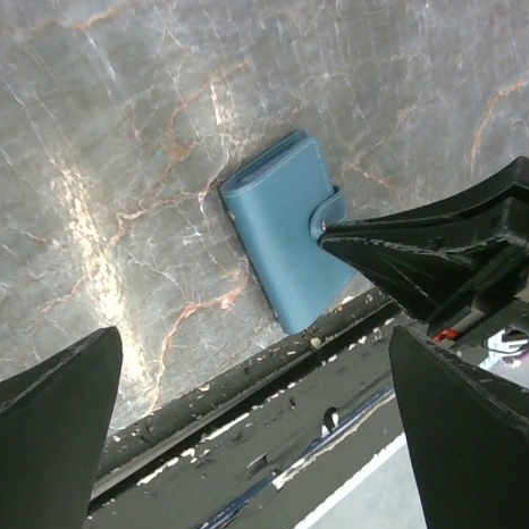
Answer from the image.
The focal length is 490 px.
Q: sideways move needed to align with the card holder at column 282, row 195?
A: Right: 0.6 in
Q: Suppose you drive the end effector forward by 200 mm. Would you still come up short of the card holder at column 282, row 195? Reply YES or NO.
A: NO
